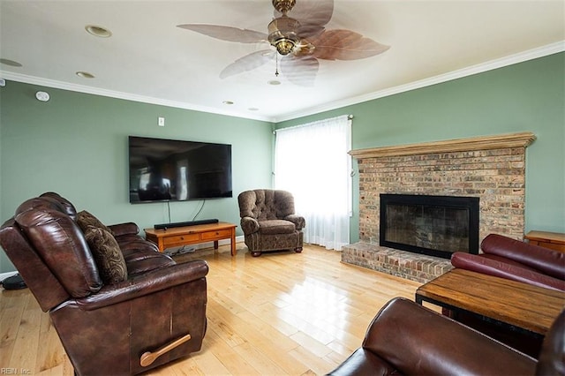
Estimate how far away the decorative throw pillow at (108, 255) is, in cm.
167.2
